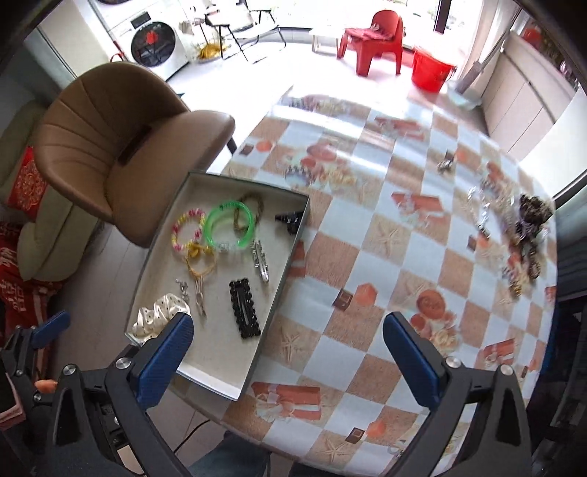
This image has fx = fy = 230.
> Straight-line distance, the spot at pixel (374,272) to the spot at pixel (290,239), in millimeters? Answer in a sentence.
The distance separating the spot at pixel (374,272) and the spot at pixel (290,239) is roughly 128mm.
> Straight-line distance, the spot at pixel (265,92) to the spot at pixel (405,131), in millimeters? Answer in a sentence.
The distance separating the spot at pixel (265,92) and the spot at pixel (405,131) is roughly 1249mm.
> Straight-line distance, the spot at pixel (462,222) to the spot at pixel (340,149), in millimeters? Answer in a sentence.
The distance separating the spot at pixel (462,222) and the spot at pixel (340,149) is roughly 251mm.
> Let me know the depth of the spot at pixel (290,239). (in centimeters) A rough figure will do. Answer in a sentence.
From the lens, the spot at pixel (290,239) is about 32cm away.
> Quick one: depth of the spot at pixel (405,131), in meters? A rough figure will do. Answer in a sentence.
The spot at pixel (405,131) sits 0.36m from the camera.
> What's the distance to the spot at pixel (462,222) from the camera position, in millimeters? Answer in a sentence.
The depth of the spot at pixel (462,222) is 300mm.
